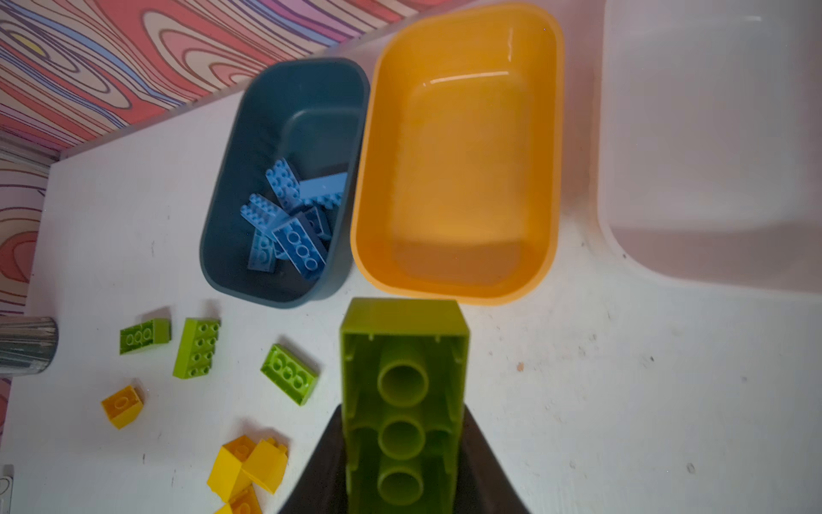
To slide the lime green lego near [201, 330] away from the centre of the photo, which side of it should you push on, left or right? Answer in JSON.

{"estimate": "right"}

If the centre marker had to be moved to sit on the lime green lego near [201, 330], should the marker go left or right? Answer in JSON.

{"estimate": "left"}

